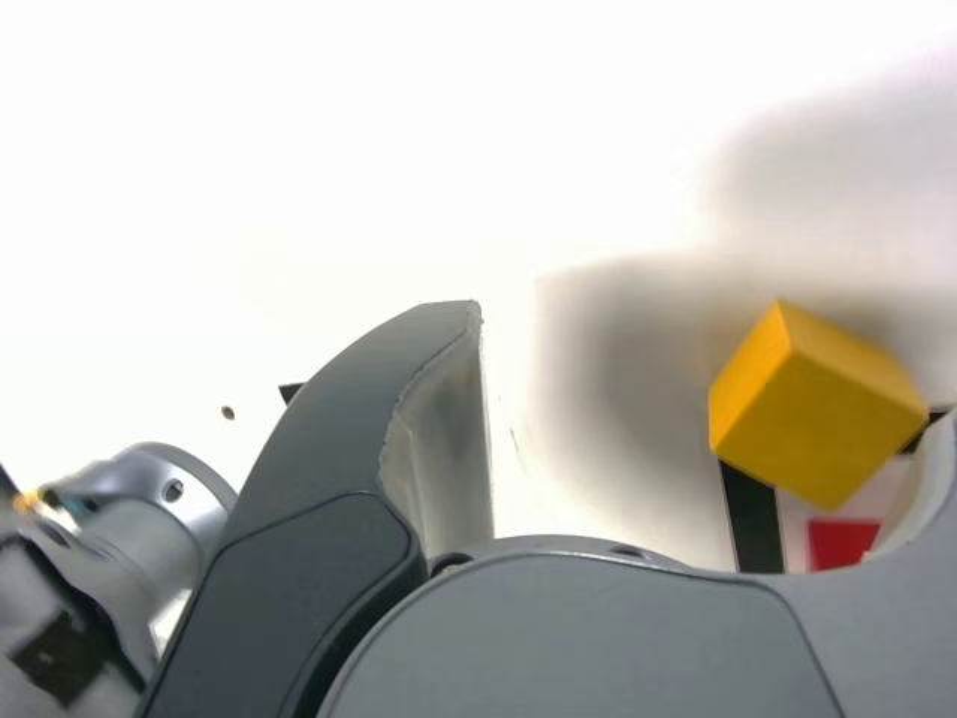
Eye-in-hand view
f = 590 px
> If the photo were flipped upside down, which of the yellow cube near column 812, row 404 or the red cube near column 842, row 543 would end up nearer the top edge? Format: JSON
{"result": "the red cube"}
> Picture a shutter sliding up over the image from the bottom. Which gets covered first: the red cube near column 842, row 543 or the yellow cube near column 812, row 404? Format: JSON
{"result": "the red cube"}
